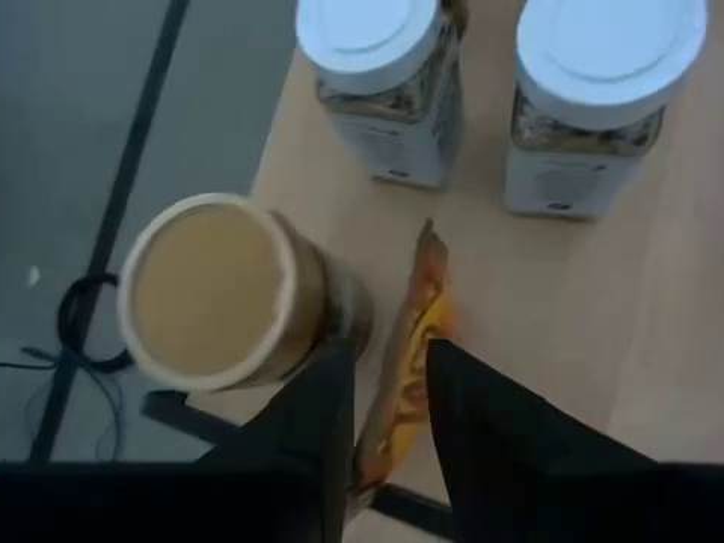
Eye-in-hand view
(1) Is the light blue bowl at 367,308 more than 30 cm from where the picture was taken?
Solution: I can't find the light blue bowl in this picture.
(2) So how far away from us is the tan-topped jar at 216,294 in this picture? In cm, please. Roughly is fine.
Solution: 14 cm
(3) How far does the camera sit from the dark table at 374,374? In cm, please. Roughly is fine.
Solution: The camera can't see the dark table from here.
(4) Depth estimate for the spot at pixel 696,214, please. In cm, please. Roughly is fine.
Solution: 33 cm
